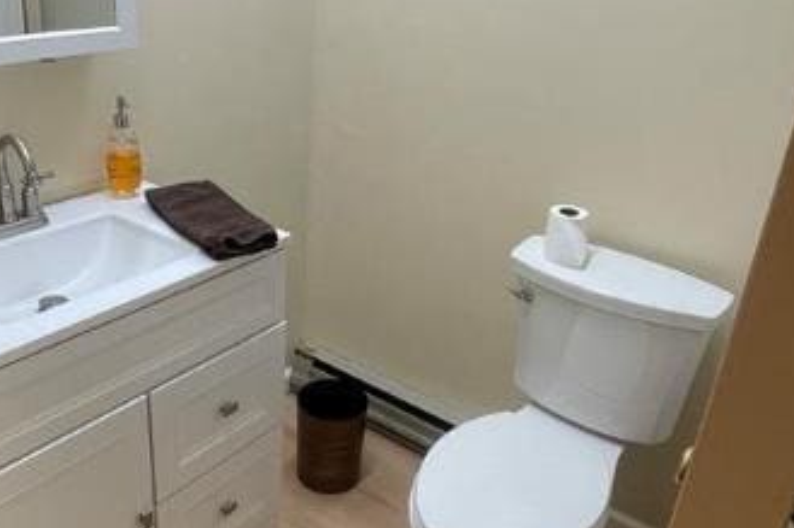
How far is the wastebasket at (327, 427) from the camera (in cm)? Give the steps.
Endpoints: (331, 374), (331, 495)
Actual size ≈ 31.9 cm
Size in pixels = 495 - 374 = 121 px
Focal length ≈ 760 px
Distance = focal length * actual size / size in pixels = 760 * 31.9 / 121 = 200.4 cm
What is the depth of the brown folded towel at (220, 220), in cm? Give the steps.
Endpoints: (146, 191), (277, 245)
Actual size ≈ 27.6 cm
Size in pixels = sqrt((277 - 146)^2 + (245 - 191)^2) = 142 px
Distance = focal length * actual size / size in pixels = 760 * 27.6 / 142 = 147.7 cm
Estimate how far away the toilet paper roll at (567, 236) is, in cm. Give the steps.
Endpoints: (567, 203), (568, 269)
Actual size ≈ 13.9 cm
Size in pixels = sqrt((568 - 567)^2 + (269 - 203)^2) = 66 px
Distance = focal length * actual size / size in pixels = 760 * 13.9 / 66 = 160.1 cm
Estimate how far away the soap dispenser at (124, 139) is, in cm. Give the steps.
Endpoints: (122, 95), (122, 196)
Actual size ≈ 22.0 cm
Size in pixels = 196 - 95 = 101 px
Distance = focal length * actual size / size in pixels = 760 * 22.0 / 101 = 165.5 cm
